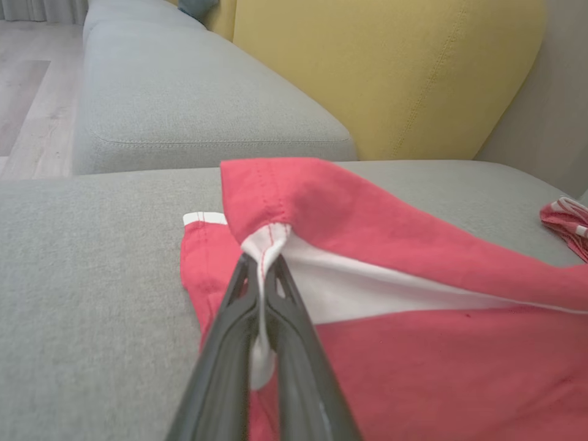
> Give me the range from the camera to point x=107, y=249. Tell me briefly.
22.0 centimetres.
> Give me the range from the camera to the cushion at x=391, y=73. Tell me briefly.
65.0 centimetres.
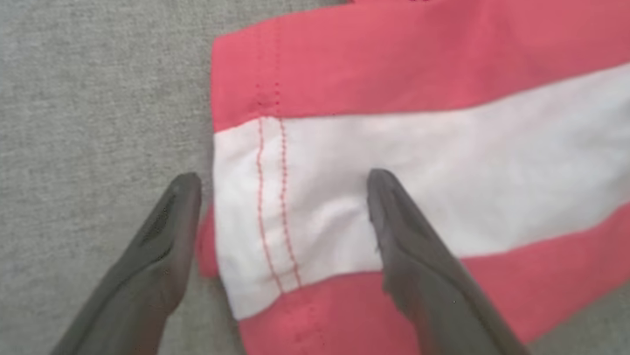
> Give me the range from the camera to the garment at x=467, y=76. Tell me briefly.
11.3 centimetres.
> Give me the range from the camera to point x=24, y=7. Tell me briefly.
11.0 centimetres.
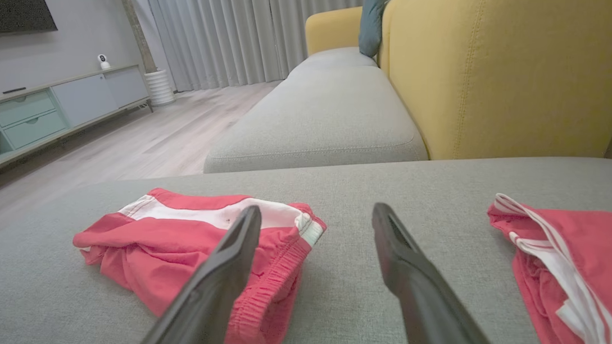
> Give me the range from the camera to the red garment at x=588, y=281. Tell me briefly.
17.0 centimetres.
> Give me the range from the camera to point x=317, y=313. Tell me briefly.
21.6 centimetres.
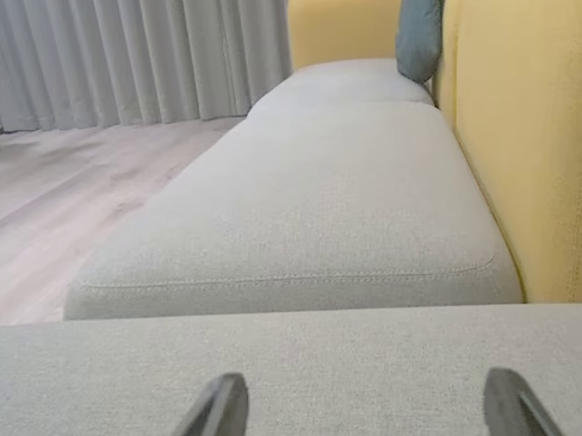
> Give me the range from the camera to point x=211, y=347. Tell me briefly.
45.4 centimetres.
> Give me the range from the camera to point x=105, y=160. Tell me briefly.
310.3 centimetres.
